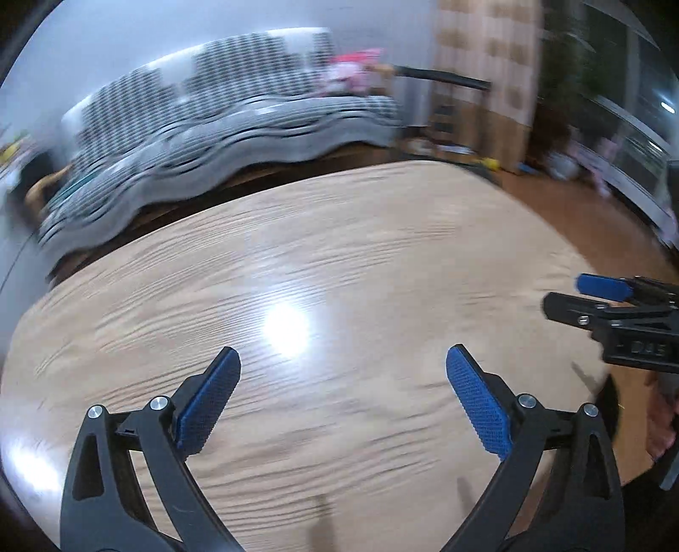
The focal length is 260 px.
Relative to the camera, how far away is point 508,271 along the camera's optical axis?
0.27 meters

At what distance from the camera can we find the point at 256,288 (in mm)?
270

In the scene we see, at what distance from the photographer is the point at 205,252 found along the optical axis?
12.50 inches

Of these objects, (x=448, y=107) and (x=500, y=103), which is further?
(x=500, y=103)

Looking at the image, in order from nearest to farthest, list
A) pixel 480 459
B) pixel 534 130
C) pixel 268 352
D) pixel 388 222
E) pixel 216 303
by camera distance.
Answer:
pixel 480 459 → pixel 268 352 → pixel 216 303 → pixel 388 222 → pixel 534 130

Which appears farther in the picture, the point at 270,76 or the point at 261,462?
the point at 270,76

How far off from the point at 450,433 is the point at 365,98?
44.64 inches

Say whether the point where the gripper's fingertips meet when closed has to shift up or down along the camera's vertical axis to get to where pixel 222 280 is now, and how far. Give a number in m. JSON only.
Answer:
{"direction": "up", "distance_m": 0.028}

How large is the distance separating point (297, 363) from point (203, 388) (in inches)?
5.43

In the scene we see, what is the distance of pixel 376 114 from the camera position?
90.2cm

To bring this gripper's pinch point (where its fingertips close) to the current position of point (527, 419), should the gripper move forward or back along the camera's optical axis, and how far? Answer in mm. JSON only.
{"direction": "back", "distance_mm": 76}

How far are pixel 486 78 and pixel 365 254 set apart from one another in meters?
1.94

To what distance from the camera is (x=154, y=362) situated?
0.20 m

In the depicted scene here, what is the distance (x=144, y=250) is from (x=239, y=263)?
0.20 meters

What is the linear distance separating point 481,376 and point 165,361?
26.3cm

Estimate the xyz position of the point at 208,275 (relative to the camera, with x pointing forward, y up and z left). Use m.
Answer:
(0.288, -0.001, 0.160)

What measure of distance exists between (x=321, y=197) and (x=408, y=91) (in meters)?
0.83

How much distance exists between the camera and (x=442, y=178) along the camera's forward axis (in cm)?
44.2

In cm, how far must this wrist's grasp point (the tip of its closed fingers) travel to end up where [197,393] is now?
7.6

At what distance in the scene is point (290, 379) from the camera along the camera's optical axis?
0.653ft

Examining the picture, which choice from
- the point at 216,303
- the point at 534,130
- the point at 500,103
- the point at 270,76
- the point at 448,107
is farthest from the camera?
the point at 534,130

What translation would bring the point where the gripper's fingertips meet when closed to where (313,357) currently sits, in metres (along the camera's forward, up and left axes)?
(0.083, -0.035, 0.022)

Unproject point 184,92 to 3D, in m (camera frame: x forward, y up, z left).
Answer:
(0.881, 0.900, 0.767)

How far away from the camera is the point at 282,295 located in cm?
26.2

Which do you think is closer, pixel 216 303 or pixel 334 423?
pixel 334 423

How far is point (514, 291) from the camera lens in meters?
0.25

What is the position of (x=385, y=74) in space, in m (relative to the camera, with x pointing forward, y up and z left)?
(0.882, 0.877, -0.202)
